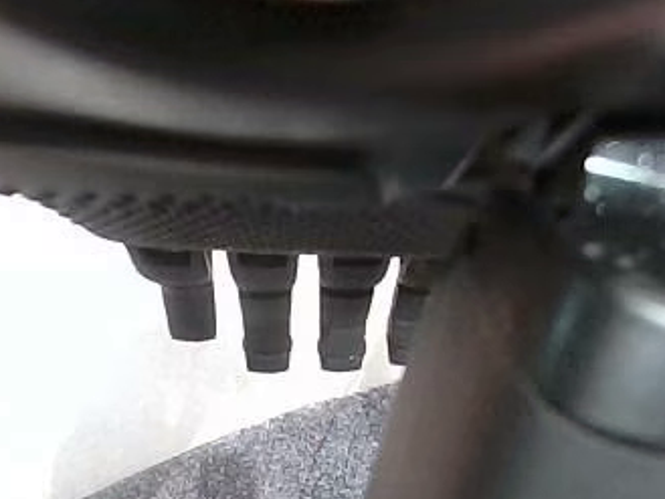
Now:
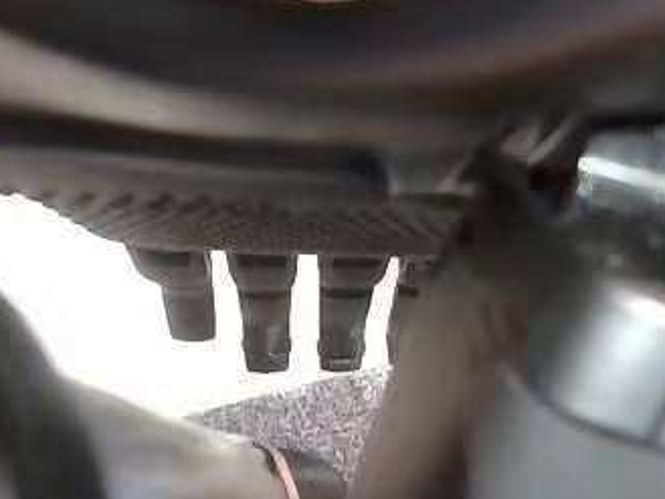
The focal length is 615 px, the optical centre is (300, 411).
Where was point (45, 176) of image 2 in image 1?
on the gripper
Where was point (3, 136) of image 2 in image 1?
on the gripper
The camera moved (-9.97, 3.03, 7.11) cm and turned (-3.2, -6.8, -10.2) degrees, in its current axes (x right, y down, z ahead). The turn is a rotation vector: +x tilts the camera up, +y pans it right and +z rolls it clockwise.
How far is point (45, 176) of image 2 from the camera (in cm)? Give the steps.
Match in image 1: it moves with the camera, so can't triangulate
Estimated depth: about 7.1 cm
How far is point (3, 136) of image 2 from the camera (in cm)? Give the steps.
Match in image 1: it moves with the camera, so can't triangulate
Estimated depth: about 6.6 cm
